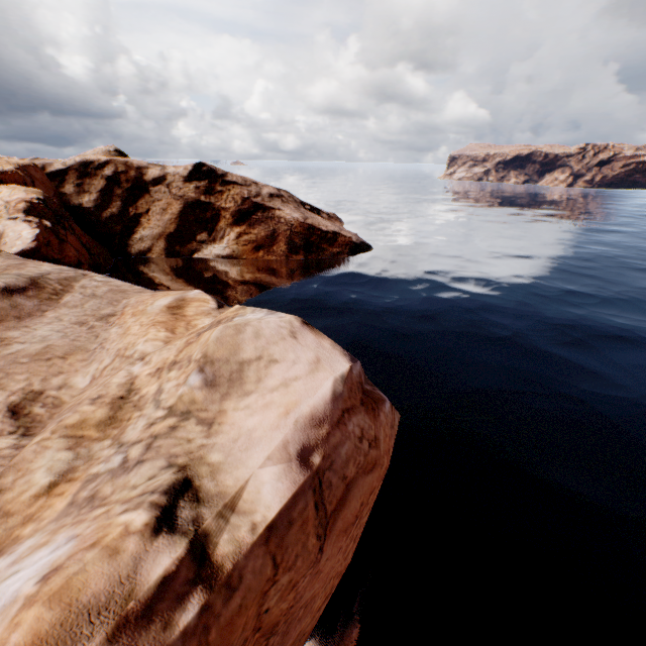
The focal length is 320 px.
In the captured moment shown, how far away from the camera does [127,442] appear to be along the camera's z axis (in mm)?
4766

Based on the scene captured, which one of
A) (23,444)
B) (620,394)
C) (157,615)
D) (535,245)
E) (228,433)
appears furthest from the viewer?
(535,245)

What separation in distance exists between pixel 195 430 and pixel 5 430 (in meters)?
3.98

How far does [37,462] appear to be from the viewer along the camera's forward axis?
4.62 m

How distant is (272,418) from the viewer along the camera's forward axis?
4797 millimetres

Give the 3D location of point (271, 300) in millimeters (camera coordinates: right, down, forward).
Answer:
(-4272, -1867, 26547)

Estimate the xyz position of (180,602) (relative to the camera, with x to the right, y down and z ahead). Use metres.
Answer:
(-1.29, 2.53, 2.92)

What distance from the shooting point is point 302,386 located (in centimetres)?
517

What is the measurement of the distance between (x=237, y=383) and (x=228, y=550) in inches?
93.9

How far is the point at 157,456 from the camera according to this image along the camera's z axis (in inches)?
169

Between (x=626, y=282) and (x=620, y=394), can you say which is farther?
(x=626, y=282)

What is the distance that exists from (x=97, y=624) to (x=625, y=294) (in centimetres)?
3966

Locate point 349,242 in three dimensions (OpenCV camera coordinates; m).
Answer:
(3.15, -9.45, 38.03)

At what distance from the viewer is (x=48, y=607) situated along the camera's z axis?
254 centimetres

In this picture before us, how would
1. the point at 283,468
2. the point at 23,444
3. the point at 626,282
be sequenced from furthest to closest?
the point at 626,282 > the point at 23,444 > the point at 283,468

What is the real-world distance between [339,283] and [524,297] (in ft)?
52.9

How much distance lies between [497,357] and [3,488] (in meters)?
21.4

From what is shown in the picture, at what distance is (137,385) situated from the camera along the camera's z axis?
19.7ft

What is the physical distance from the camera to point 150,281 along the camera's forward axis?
1177 inches

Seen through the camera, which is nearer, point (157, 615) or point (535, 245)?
point (157, 615)

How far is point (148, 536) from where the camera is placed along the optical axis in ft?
10.6

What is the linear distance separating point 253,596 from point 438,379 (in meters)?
16.0

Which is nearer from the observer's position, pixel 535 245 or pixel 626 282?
pixel 626 282
